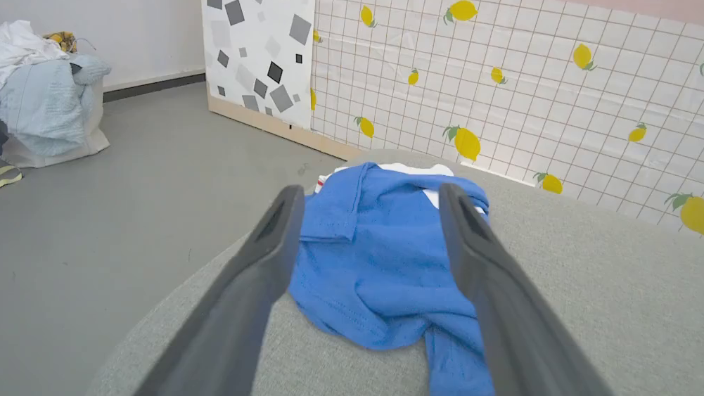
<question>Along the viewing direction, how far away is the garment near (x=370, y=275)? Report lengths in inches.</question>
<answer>approximately 11.1 inches</answer>
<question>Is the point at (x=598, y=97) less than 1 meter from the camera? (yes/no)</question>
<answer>yes</answer>
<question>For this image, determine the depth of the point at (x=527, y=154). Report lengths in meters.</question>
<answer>approximately 0.869 meters</answer>
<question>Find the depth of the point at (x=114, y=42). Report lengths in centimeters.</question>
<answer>approximately 132.9 centimeters</answer>
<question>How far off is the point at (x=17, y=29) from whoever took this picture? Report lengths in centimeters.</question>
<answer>approximately 86.8 centimeters</answer>
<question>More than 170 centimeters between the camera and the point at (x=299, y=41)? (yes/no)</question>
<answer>no</answer>
